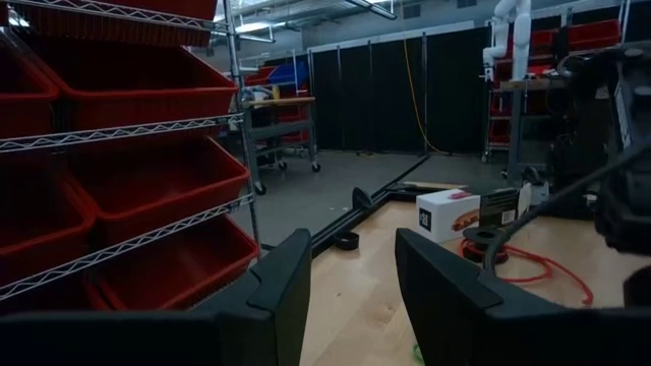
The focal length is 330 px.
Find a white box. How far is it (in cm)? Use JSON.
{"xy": [449, 209], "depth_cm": 55.5}
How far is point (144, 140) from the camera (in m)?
1.024
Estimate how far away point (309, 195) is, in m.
3.278
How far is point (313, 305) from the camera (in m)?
0.421
